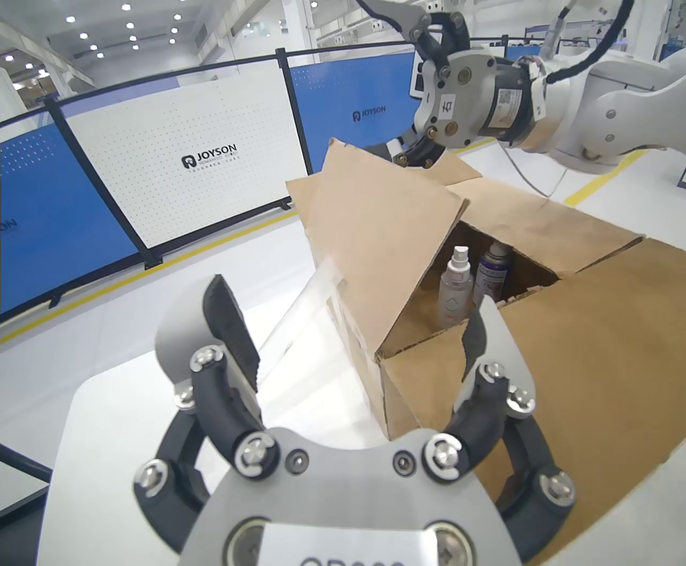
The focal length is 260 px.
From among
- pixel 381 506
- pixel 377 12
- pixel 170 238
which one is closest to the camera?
pixel 381 506

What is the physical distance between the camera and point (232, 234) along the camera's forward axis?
2.154m

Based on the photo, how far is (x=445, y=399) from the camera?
6.01 inches

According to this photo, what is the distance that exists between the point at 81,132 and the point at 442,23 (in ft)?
7.260

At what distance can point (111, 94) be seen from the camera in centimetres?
141.5

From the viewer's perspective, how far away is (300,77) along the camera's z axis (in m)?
1.909

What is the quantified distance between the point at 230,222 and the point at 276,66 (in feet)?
4.052

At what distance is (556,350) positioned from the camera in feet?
0.530

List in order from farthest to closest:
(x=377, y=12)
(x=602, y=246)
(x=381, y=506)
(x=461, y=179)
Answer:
(x=461, y=179) → (x=602, y=246) → (x=377, y=12) → (x=381, y=506)

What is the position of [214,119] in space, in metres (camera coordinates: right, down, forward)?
(-0.953, -1.169, 1.774)

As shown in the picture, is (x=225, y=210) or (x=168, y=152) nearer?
(x=168, y=152)

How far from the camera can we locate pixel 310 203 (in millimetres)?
375

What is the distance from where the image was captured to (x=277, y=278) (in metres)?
1.609

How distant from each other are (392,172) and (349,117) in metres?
2.507

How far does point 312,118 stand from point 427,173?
6.972ft

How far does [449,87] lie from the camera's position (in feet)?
0.646

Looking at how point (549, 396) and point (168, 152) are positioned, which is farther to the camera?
point (168, 152)

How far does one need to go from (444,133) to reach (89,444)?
577mm

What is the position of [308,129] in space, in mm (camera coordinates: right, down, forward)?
(-328, -1313, 2155)

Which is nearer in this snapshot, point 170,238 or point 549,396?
point 549,396

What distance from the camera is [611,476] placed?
0.349 feet

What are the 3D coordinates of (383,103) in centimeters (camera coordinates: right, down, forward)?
(33.6, -168.3, 234.5)

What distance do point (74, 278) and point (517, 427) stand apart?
8.538ft
